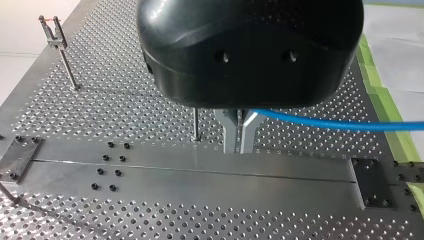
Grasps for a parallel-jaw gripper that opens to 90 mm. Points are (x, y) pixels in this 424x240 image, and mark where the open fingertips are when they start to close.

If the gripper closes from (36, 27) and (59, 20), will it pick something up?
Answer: No

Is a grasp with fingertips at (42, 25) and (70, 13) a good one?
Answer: No

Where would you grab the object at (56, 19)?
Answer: [[38, 30], [69, 34]]

